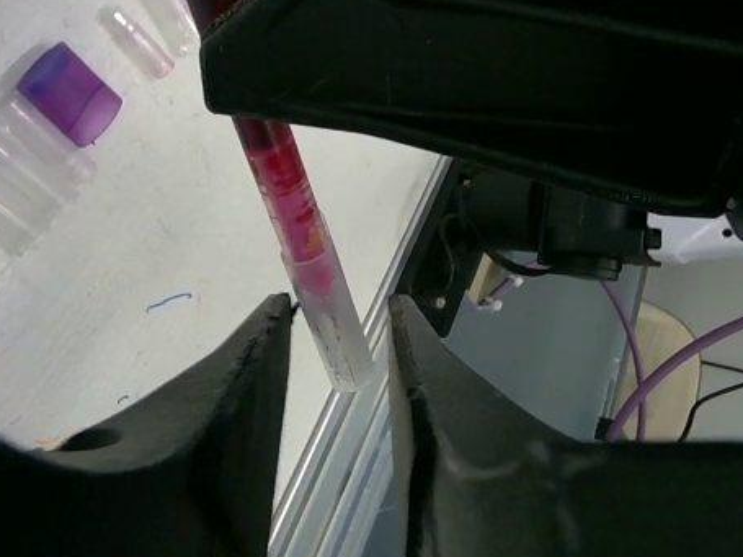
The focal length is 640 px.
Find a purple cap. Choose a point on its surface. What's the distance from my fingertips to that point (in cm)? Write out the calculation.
Where the fingertips would meet: pixel (347, 300), depth ~ 14.8 cm
Purple cap: pixel (62, 87), depth ~ 23.1 cm
Ahead = object depth - fingertip depth = 23.1 - 14.8 = 8.3 cm
Right of the fingertips ~ -10.9 cm
Down from the fingertips ~ -6.4 cm
Distance = sqrt(ahead**2 + right**2 + down**2) = sqrt(8.3**2 + (-10.9)**2 + (-6.4)**2) = 15.1 cm
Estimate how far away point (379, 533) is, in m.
0.42
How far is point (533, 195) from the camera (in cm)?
44.2
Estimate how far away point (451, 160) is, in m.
0.49
